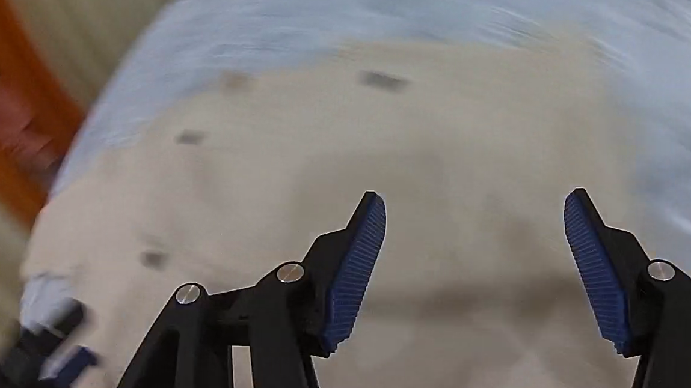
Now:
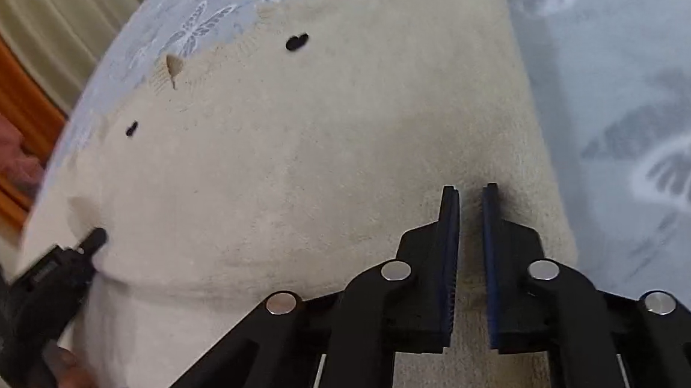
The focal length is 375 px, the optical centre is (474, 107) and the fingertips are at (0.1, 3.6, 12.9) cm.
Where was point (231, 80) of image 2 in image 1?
[313, 110]
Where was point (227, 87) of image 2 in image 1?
[310, 116]
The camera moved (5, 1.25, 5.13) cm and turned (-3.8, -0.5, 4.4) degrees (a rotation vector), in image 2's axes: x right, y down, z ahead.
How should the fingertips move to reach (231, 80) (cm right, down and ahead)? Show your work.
Same point in image 1: (313, 110)
Lens distortion: too large to triangulate
Estimated depth: about 24.5 cm
Right of the camera: about -18.9 cm
Down from the camera: about -2.1 cm
Offset = (right, down, depth) - fingertips = (-18.9, -2.1, 24.5) - (0.1, 3.6, 12.9) = (-19.0, -5.7, 11.6) cm
Would closing now pinch that exact spot? no
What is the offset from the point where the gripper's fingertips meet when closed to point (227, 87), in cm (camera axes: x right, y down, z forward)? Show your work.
Same point in image 1: (310, 116)
Lens distortion: too large to triangulate
Estimated depth: about 24.0 cm
Right of the camera: about -18.9 cm
Down from the camera: about -1.5 cm
Offset = (right, down, depth) - fingertips = (-18.9, -1.5, 24.0) - (0.1, 3.6, 12.9) = (-19.0, -5.1, 11.1) cm
Would closing now pinch that exact spot? no
